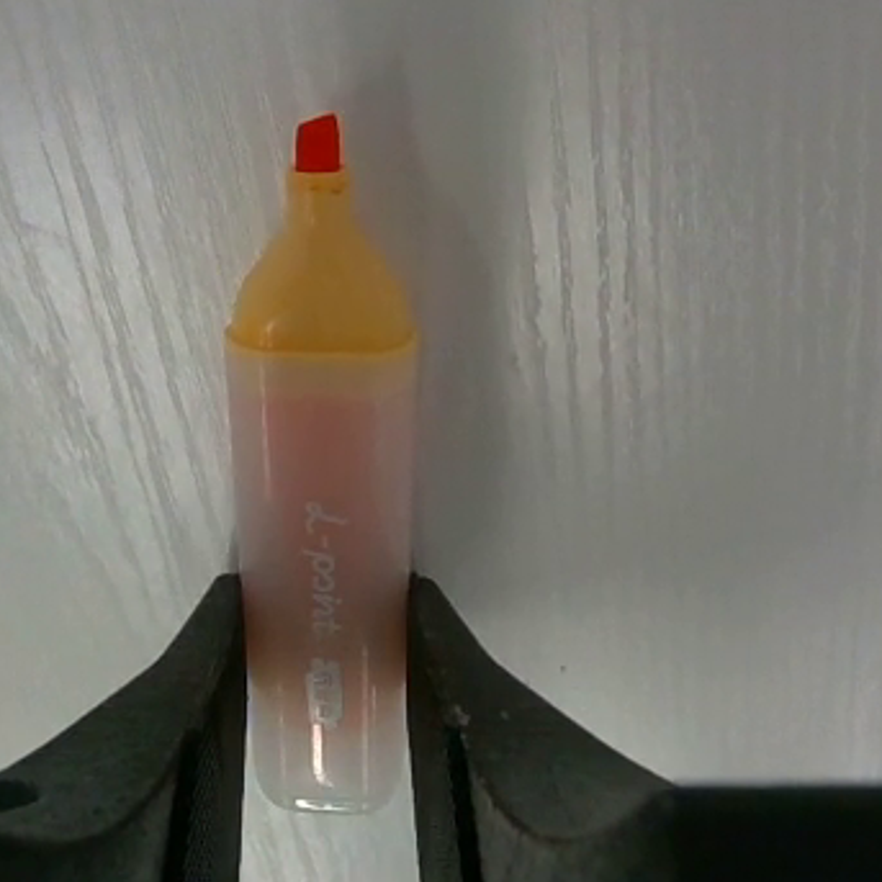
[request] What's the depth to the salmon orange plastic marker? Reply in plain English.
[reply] That's 11.7 centimeters.
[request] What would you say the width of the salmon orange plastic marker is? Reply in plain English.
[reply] Something like 2.3 centimeters.
